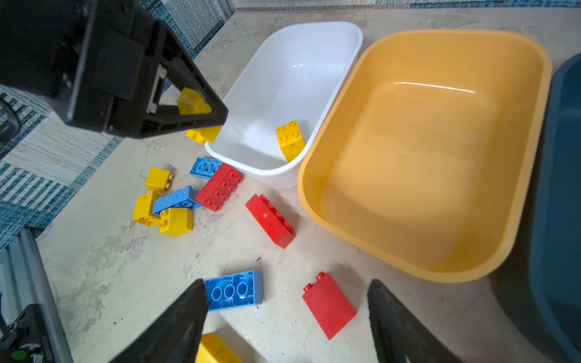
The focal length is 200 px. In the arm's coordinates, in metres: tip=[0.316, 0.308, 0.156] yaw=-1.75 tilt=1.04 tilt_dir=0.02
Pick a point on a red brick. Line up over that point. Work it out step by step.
Red brick: at (329, 304)
Where the gripper would land: (326, 304)
Gap right in the picture ≈ 0.003 m
Gap up in the picture ≈ 0.001 m
Picture right, in the arm's axes = (cos(yaw), sin(yaw)) = (cos(-1.75), sin(-1.75)) = (-0.178, -0.984)
Picture up, in the arm's axes = (-sin(yaw), cos(yaw)) = (0.984, -0.178)
Move = gap right × picture right + gap up × picture up = 0.003 × (-0.178, -0.984) + 0.001 × (0.984, -0.178) = (0.000, -0.003) m
New position = tip + move = (0.316, 0.308) + (0.000, -0.003) = (0.316, 0.305) m
Length of the move = √(0.000² + (-0.003)²) = 0.003 m
Lined up before the move (within 0.02 m)? 0.003 < 0.02, so yes
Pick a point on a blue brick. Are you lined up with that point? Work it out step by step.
Blue brick: at (233, 290)
Where the gripper would land: (326, 304)
Gap right in the picture ≈ -0.107 m
Gap up in the picture ≈ 0.014 m
Picture right, in the arm's axes = (cos(yaw), sin(yaw)) = (cos(-1.75), sin(-1.75)) = (-0.178, -0.984)
Picture up, in the arm's axes = (-sin(yaw), cos(yaw)) = (0.984, -0.178)
Move = gap right × picture right + gap up × picture up = -0.107 × (-0.178, -0.984) + 0.014 × (0.984, -0.178) = (0.033, 0.103) m
New position = tip + move = (0.316, 0.308) + (0.033, 0.103) = (0.349, 0.411) m
Length of the move = √(0.033² + 0.103²) = 0.108 m
Lined up (within 0.02 m)? 0.108 ≥ 0.02, so no
